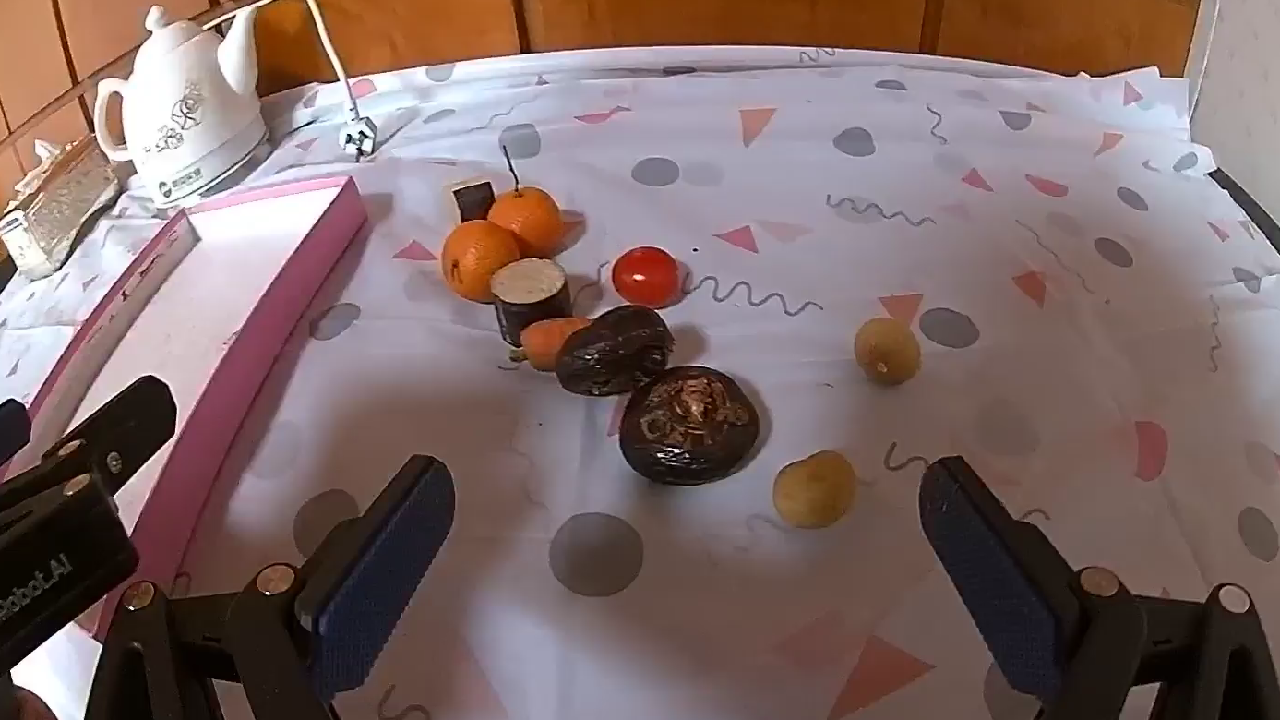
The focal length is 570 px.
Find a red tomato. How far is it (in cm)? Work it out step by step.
Pixel: (643, 276)
Endpoints: (614, 269), (678, 282)
Apparent size = sqrt((678 - 614)^2 + (282 - 269)^2) = 65 px
Real size: about 3.0 cm
Distance = focal length * real size / apparent size = 570 * 3.0 / 65 = 26.3 cm
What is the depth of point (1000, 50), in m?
0.48
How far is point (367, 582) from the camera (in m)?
0.07
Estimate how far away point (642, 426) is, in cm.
18.9
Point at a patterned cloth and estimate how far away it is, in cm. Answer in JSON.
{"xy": [613, 655], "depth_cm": 14.1}
